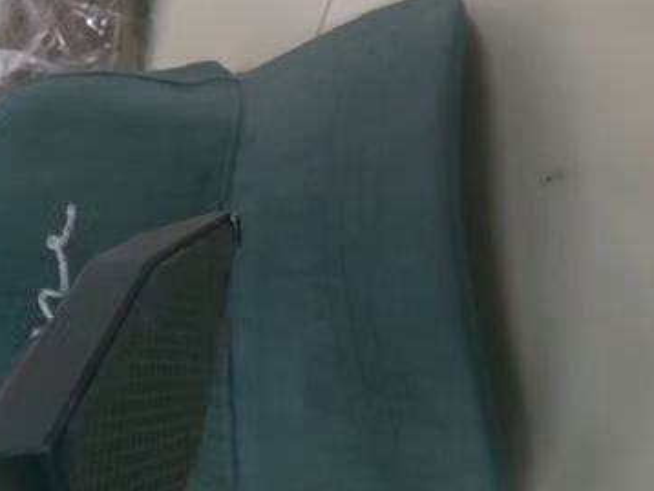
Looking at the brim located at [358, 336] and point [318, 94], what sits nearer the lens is the brim located at [358, 336].
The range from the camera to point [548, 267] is 14.8 centimetres.
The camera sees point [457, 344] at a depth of 13.6 centimetres.
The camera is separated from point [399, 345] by 14.6 centimetres.
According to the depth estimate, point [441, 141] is 14.5 centimetres from the camera.
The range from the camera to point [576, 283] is 14.2 centimetres.
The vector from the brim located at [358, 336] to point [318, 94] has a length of 6.6 centimetres.
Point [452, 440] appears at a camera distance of 13.8 centimetres.
